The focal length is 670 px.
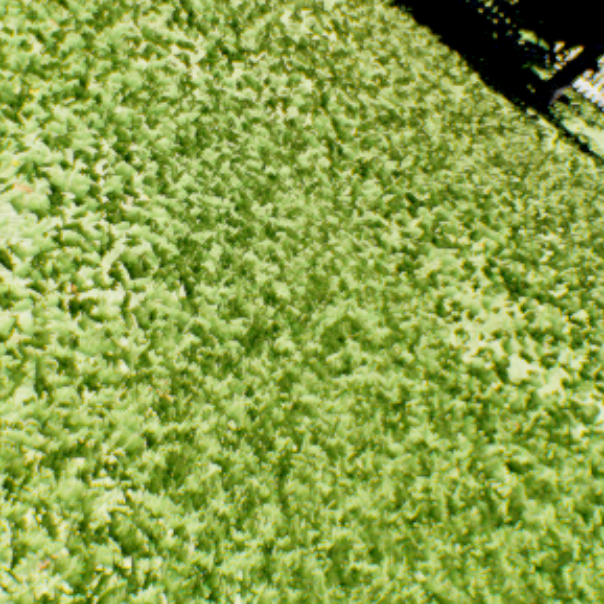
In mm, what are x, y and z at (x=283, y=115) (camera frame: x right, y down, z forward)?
(-160, -1547, 5370)

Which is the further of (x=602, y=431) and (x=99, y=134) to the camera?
(x=602, y=431)

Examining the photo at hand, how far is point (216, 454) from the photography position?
3.01 metres

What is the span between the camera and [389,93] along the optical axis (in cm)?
735

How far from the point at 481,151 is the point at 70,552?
677 cm

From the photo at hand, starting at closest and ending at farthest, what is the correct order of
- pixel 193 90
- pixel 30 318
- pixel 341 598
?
1. pixel 30 318
2. pixel 341 598
3. pixel 193 90

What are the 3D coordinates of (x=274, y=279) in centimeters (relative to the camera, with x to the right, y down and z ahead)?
(-17, -16, 400)

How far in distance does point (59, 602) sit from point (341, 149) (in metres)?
4.18

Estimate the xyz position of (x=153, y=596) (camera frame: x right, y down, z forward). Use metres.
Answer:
(-0.53, 1.00, 2.48)

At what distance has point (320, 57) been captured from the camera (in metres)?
6.75

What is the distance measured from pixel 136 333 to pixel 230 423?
0.59m

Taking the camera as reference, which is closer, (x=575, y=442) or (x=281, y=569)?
(x=281, y=569)

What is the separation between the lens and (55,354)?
2.77 m

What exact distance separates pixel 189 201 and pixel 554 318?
3.66 meters

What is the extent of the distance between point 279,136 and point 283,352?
7.13 ft

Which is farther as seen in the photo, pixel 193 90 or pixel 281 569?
pixel 193 90

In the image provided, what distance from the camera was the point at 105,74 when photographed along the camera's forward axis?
4.17m

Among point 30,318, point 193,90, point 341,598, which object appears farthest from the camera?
point 193,90

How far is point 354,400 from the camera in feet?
12.5

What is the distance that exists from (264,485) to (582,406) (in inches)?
127

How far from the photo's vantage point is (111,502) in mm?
2633

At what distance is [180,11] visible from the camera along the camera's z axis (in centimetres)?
544

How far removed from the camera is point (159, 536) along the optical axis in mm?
2636
